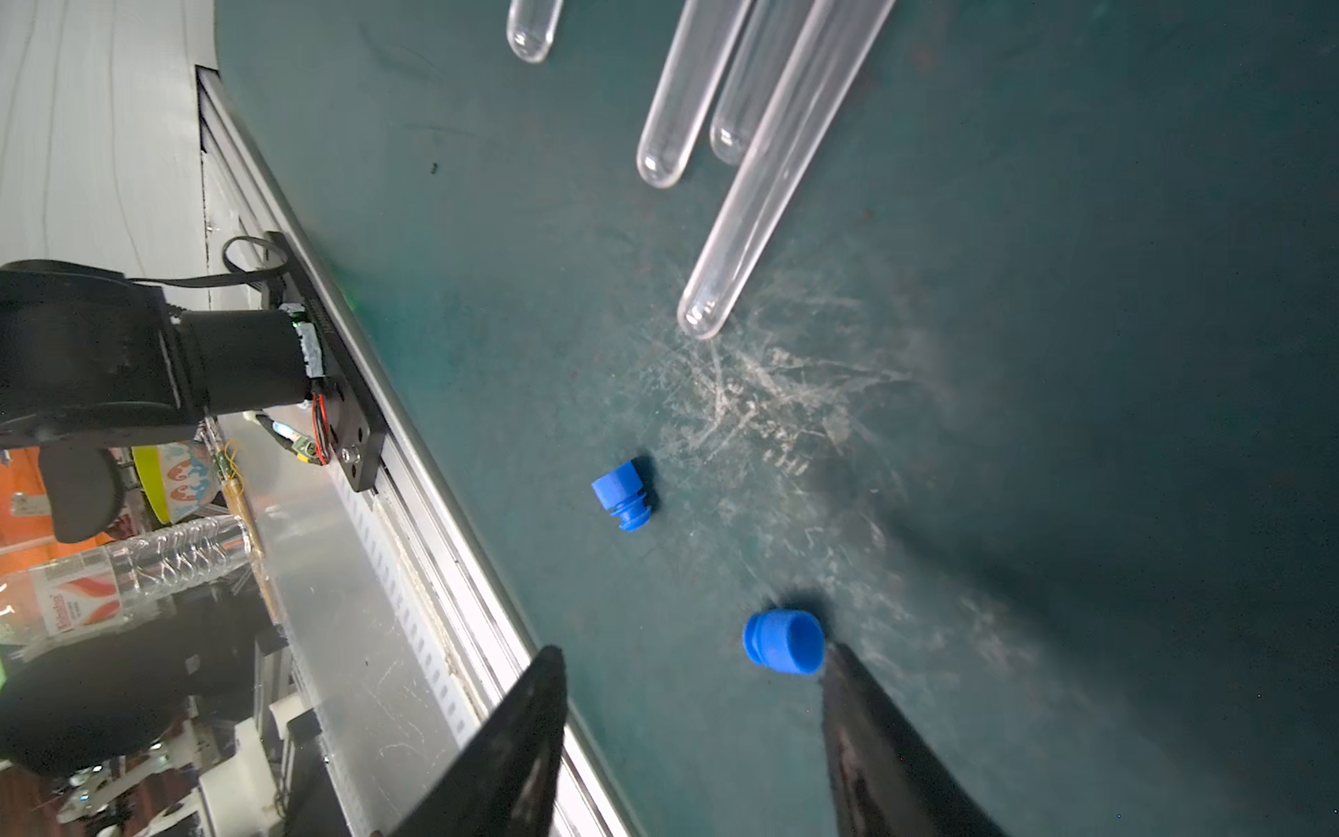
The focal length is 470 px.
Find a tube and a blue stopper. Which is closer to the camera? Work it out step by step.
Tube: pixel (839, 33), depth ~ 10.7 cm
Blue stopper: pixel (621, 492), depth ~ 15.7 cm
Comparison: 10.7 < 15.7
Answer: tube
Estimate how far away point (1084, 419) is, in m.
0.093
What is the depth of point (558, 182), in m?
0.171
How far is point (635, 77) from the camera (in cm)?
14.4
